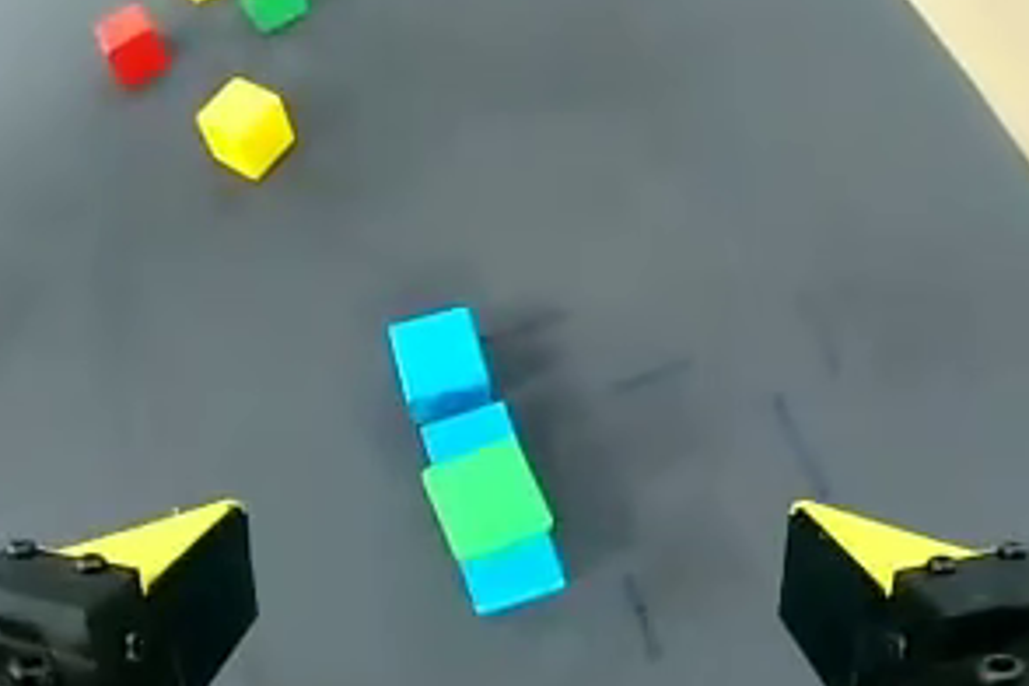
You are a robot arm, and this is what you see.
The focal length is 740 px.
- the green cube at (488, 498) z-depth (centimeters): 20
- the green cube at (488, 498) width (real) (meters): 0.03
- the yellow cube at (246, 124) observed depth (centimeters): 31
